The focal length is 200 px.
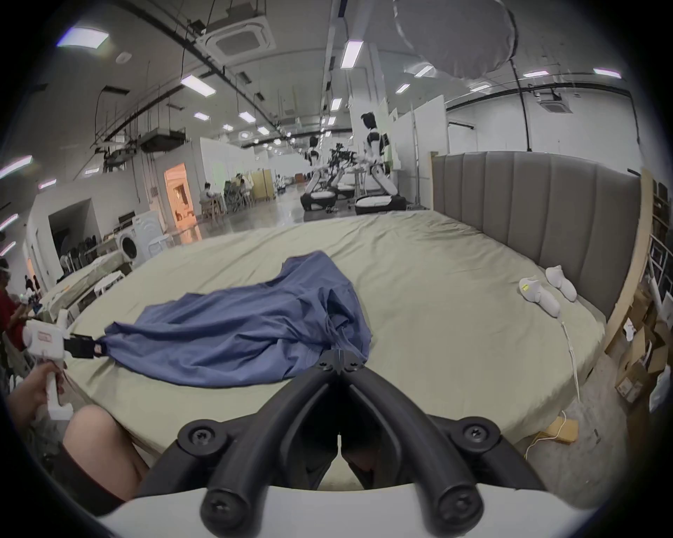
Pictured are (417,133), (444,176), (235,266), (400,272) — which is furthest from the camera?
(417,133)

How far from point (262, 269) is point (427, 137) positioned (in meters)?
3.176

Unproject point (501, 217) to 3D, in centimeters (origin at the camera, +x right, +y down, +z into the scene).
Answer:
(61.9, -19.5, 56.5)

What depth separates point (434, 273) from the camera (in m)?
0.473

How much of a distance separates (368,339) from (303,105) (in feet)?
30.073

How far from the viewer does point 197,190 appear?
18.734 feet

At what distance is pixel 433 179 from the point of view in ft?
3.396

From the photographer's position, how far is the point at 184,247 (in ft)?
3.505

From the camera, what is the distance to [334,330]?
304 mm

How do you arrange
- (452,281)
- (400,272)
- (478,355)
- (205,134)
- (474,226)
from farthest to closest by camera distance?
(205,134) → (474,226) → (400,272) → (452,281) → (478,355)

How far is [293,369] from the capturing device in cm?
26.7

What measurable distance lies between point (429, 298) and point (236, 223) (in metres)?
4.787

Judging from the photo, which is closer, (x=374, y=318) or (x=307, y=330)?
(x=307, y=330)

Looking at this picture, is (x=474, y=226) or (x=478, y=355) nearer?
(x=478, y=355)

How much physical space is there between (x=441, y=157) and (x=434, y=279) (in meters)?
0.839

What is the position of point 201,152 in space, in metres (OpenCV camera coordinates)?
(-4.688, -4.073, 5.112)

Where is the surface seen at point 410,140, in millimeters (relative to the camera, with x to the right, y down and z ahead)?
(1350, -2328, 2953)

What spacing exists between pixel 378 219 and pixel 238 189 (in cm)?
659.2

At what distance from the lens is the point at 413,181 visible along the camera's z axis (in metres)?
3.306

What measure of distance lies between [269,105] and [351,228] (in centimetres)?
898.2

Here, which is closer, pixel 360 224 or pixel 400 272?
pixel 400 272

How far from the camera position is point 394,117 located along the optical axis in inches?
139.54

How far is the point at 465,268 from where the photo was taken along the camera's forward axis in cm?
46.9
